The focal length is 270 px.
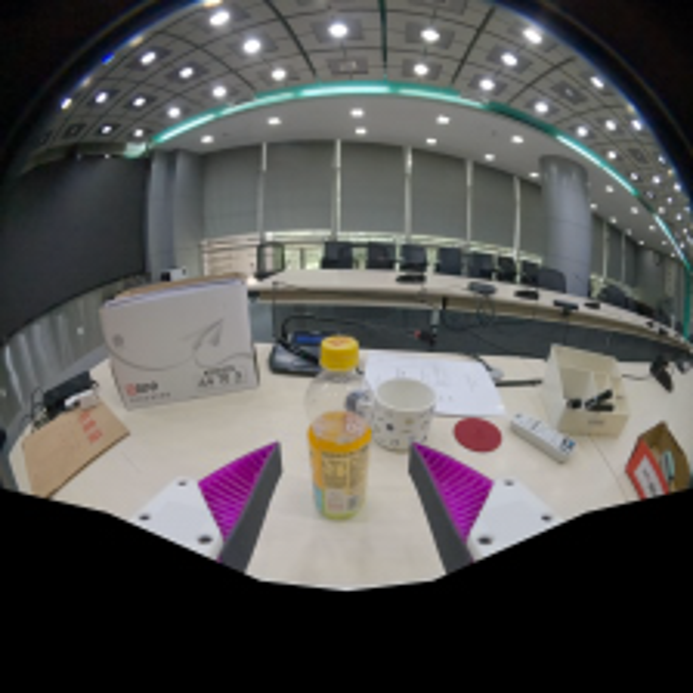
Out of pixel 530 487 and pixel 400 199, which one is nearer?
pixel 530 487

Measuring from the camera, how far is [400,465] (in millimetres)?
353

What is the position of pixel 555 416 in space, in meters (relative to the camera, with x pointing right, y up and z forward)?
(0.400, -0.135, 0.388)

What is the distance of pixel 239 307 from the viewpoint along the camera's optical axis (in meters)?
0.465

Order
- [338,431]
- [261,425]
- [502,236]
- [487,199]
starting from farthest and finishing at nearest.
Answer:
[502,236] → [487,199] → [261,425] → [338,431]

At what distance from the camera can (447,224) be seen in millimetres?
4807

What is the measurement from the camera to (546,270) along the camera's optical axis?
2.641 metres

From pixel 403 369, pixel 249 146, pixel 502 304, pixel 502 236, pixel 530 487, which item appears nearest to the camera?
pixel 530 487

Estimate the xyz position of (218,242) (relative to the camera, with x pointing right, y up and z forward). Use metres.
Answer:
(-2.517, 2.008, 4.587)

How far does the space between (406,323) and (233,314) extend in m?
1.741

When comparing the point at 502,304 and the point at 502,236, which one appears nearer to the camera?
the point at 502,304

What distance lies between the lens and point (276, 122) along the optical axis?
9.749 feet

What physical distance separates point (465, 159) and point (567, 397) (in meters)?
5.898

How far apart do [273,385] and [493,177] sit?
248.37 inches

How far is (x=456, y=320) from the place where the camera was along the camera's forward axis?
189.2 cm

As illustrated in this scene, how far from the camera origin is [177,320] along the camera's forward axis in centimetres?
41.3

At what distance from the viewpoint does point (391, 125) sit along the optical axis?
124.74 inches

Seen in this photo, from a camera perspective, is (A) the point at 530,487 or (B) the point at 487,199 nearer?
(A) the point at 530,487

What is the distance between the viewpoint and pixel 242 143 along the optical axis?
3.710m

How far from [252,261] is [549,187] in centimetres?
564.6

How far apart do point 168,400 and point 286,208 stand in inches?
192.61

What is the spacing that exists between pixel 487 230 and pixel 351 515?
20.006ft

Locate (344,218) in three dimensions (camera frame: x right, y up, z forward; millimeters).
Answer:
(-38, 2383, 4672)
